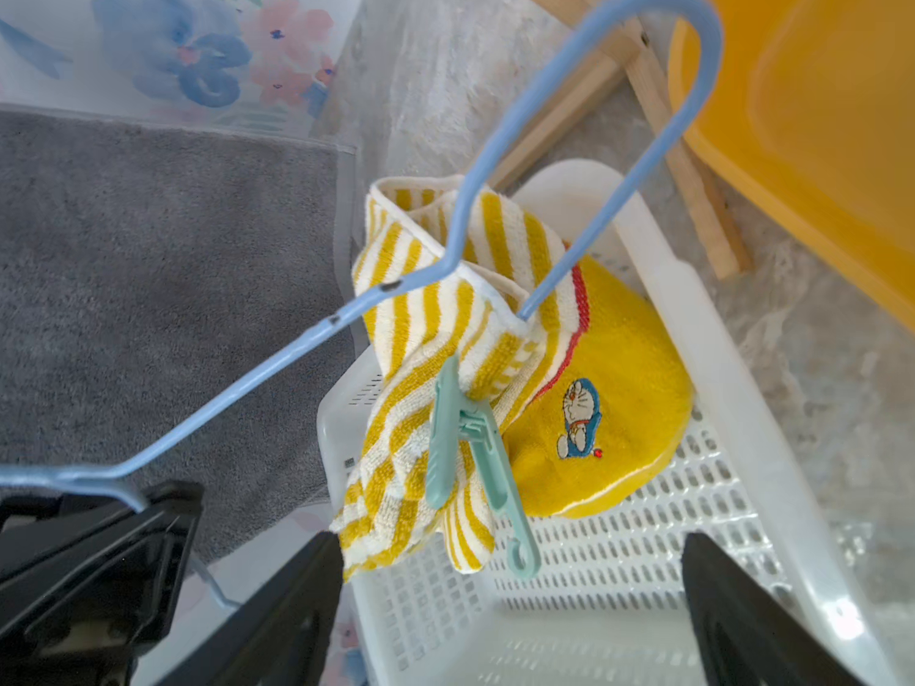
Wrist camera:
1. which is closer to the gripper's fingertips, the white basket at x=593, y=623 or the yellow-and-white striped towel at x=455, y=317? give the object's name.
The yellow-and-white striped towel.
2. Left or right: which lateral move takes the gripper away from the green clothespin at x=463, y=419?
Right.
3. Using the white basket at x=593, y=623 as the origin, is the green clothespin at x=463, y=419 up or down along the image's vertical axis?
Up.
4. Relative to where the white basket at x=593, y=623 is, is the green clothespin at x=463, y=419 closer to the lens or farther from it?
Closer.
